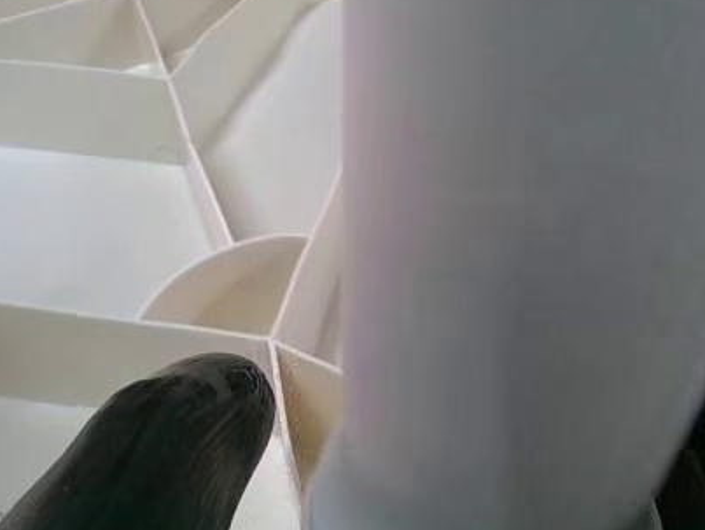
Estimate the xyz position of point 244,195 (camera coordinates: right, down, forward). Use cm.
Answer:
(-3.4, -2.2, 23.2)

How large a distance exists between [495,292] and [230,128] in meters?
0.224

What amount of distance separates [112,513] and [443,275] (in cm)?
3.5

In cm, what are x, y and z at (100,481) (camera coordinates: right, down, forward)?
(-2.2, 1.9, 6.3)

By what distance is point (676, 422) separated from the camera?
6.8 centimetres

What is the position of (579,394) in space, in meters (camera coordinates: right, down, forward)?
(0.018, 0.010, 0.053)

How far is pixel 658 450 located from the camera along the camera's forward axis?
0.069 meters

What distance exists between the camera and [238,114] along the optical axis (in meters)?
0.272

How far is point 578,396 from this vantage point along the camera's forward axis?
5.3 cm

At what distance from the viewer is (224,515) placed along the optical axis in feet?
0.254

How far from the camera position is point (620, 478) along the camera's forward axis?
2.58 inches

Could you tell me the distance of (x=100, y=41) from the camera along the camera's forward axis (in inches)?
11.91

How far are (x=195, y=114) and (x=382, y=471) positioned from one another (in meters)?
0.215

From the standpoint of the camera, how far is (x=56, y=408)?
0.166 metres

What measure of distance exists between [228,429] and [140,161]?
0.188 m

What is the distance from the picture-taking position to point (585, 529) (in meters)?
0.065
